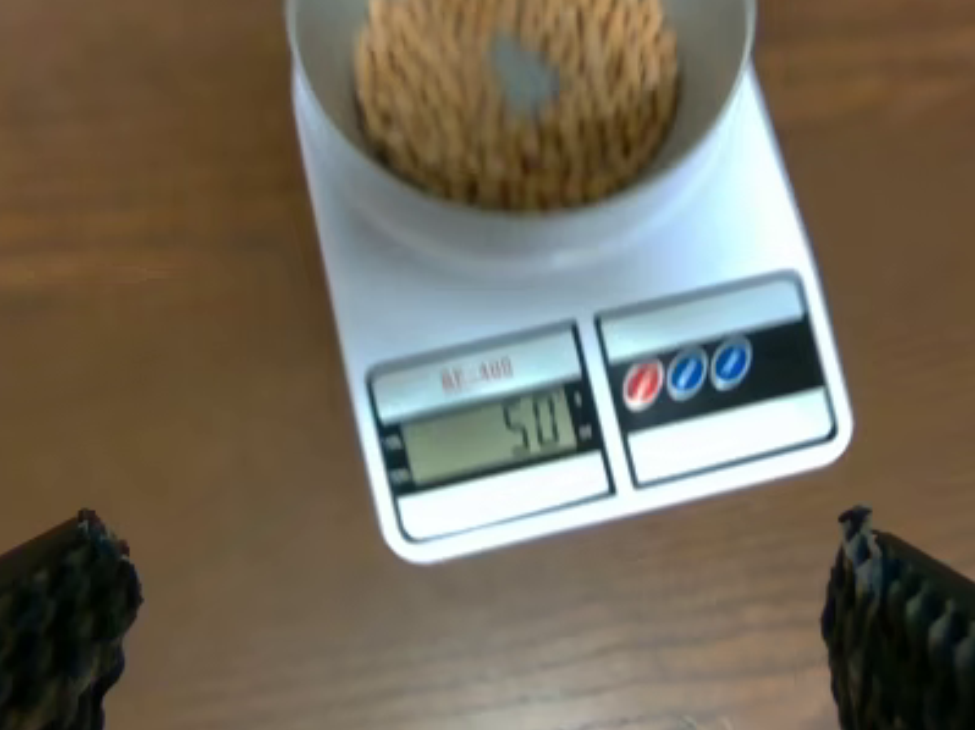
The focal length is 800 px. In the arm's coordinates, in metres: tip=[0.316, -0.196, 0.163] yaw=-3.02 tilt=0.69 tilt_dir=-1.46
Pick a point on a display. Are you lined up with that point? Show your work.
Display: pixel (516, 430)
Where the gripper would land, going straight down: (477, 520)
Offset right in the picture ≈ 0.011 m
Offset up in the picture ≈ 0.027 m
Picture right, in the arm's axes = (cos(yaw), sin(yaw)) = (cos(-3.02), sin(-3.02)) = (-0.993, -0.121)
Picture up, in the arm's axes = (-sin(yaw), cos(yaw)) = (0.121, -0.993)
Move = offset right × picture right + offset up × picture up = 0.011 × (-0.993, -0.121) + 0.027 × (0.121, -0.993) = (-0.008, -0.028) m
Target = tip + move = (0.316, -0.196) + (-0.008, -0.028) = (0.308, -0.224) m
Distance to move = √((-0.008)² + (-0.028)²) = 0.029 m
Lined up (within 0.02 m)? 0.029 ≥ 0.02, so no
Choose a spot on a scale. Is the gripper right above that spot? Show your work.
Scale: pixel (587, 347)
Where the gripper would land, going straight down: (477, 520)
Offset right in the picture ≈ 0.034 m
Offset up in the picture ≈ 0.052 m
Picture right, in the arm's axes = (cos(yaw), sin(yaw)) = (cos(-3.02), sin(-3.02)) = (-0.993, -0.121)
Picture up, in the arm's axes = (-sin(yaw), cos(yaw)) = (0.121, -0.993)
Move = offset right × picture right + offset up × picture up = 0.034 × (-0.993, -0.121) + 0.052 × (0.121, -0.993) = (-0.027, -0.056) m
Target = tip + move = (0.316, -0.196) + (-0.027, -0.056) = (0.289, -0.252) m
Distance to move = √((-0.027)² + (-0.056)²) = 0.062 m
Lined up (within 0.02 m)? 0.062 ≥ 0.02, so no
